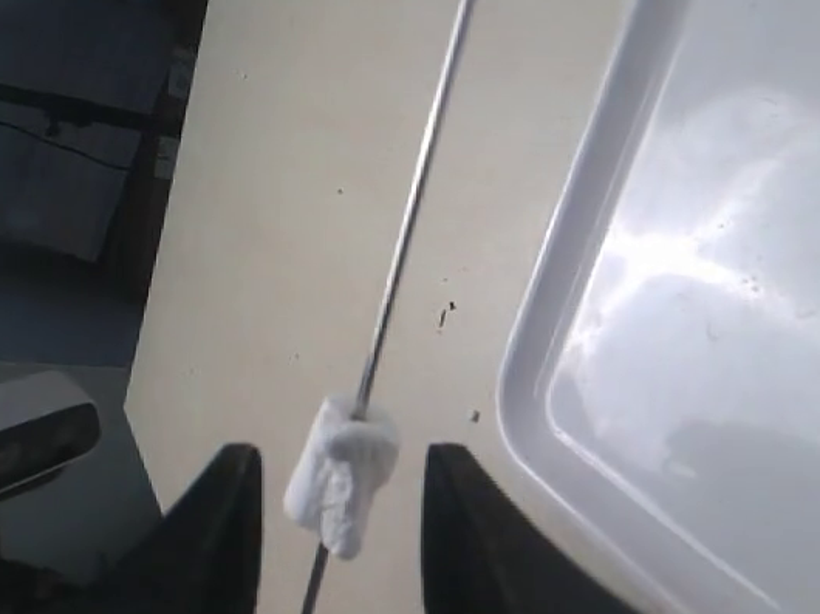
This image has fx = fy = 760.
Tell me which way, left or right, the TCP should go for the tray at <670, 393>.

Right, as far as I can tell.

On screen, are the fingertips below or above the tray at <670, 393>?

In the image, the fingertips are below the tray at <670, 393>.

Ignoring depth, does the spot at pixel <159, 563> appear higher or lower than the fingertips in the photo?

The spot at pixel <159, 563> is lower in the photo.

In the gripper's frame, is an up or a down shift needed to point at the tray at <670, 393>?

It's down in the gripper's frame.

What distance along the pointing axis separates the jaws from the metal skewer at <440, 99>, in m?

Approx. 0.263 m.

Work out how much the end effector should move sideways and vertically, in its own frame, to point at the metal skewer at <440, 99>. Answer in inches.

Shift 1.8 in right and 1.3 in up.

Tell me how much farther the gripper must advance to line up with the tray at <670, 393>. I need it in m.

Around 0.095 m forward.

